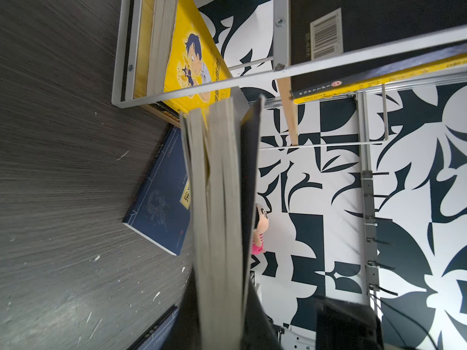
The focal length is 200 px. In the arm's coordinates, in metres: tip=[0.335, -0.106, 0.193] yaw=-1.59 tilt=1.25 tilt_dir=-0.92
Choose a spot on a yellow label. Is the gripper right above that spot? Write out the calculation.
Yellow label: at (183, 199)
Where the gripper would land: (23, 247)
Offset right in the image: about 0.224 m
Offset up in the image: about 0.038 m
Image right, in the arm's axes = (cos(yaw), sin(yaw)) = (cos(-1.59), sin(-1.59)) = (-0.019, -1.000)
Image up, in the arm's axes = (-sin(yaw), cos(yaw)) = (1.000, -0.019)
Move = offset right * image right + offset up * image up = 0.224 * (-0.019, -1.000) + 0.038 * (1.000, -0.019) = (0.034, -0.225) m
Goal = tip + move = (0.335, -0.106) + (0.034, -0.225) = (0.369, -0.331) m
Length of the move = sqrt(0.034^2 + (-0.225)^2) = 0.228 m
Lined up (within 0.02 m)? 0.228 >= 0.02, so no
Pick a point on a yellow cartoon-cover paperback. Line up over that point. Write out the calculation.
Yellow cartoon-cover paperback: at (196, 66)
Where the gripper would land: (23, 247)
Offset right in the image: about 0.140 m
Offset up in the image: about 0.222 m
Image right, in the arm's axes = (cos(yaw), sin(yaw)) = (cos(-1.59), sin(-1.59)) = (-0.019, -1.000)
Image up, in the arm's axes = (-sin(yaw), cos(yaw)) = (1.000, -0.019)
Move = offset right * image right + offset up * image up = 0.140 * (-0.019, -1.000) + 0.222 * (1.000, -0.019) = (0.219, -0.144) m
Goal = tip + move = (0.335, -0.106) + (0.219, -0.144) = (0.554, -0.250) m
Length of the move = sqrt(0.219^2 + (-0.144)^2) = 0.262 m
Lined up before the move (within 0.02 m)? 0.262 >= 0.02, so no
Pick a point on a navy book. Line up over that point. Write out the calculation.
Navy book: at (157, 216)
Where the gripper would land: (23, 247)
Offset right in the image: about 0.157 m
Offset up in the image: about 0.013 m
Image right, in the arm's axes = (cos(yaw), sin(yaw)) = (cos(-1.59), sin(-1.59)) = (-0.019, -1.000)
Image up, in the arm's axes = (-sin(yaw), cos(yaw)) = (1.000, -0.019)
Move = offset right * image right + offset up * image up = 0.157 * (-0.019, -1.000) + 0.013 * (1.000, -0.019) = (0.010, -0.157) m
Goal = tip + move = (0.335, -0.106) + (0.010, -0.157) = (0.345, -0.263) m
Length of the move = sqrt(0.010^2 + (-0.157)^2) = 0.157 m
Lined up before the move (within 0.02 m)? 0.157 >= 0.02, so no
